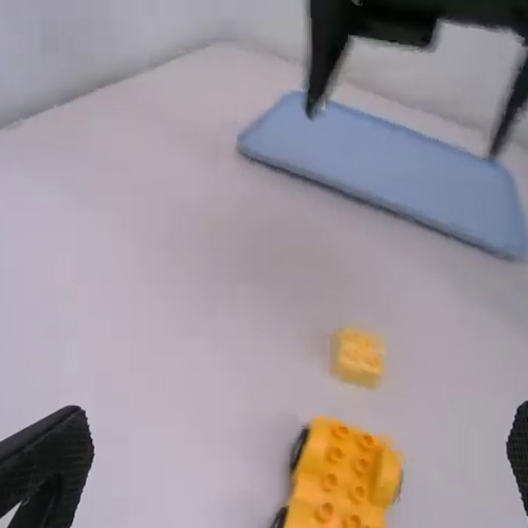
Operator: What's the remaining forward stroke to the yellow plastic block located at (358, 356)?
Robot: 18.5 centimetres
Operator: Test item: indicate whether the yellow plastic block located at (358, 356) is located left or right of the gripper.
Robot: right
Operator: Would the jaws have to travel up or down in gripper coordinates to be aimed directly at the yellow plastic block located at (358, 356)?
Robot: down
